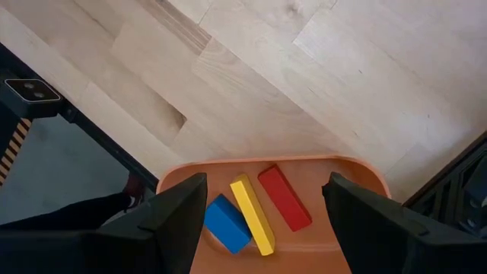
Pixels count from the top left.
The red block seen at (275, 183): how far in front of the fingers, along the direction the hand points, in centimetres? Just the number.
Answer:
14.4
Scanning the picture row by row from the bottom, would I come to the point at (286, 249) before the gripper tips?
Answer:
yes
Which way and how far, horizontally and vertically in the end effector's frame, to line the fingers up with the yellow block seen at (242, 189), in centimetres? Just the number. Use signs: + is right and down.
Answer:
-1.4, 9.3
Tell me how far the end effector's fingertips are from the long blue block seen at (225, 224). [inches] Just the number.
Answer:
7.5
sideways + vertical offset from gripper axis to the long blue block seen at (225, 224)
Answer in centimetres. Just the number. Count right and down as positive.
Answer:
-3.3, 13.3
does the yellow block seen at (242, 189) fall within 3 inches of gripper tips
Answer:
no
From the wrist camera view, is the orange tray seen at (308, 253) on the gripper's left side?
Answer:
no
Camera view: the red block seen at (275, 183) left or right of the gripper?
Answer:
right
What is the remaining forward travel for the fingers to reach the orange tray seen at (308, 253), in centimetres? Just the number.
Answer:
12.7
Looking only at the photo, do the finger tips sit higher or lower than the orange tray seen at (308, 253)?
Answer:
higher
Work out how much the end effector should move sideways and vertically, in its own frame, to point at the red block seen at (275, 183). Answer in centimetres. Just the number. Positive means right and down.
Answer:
2.3, 8.7
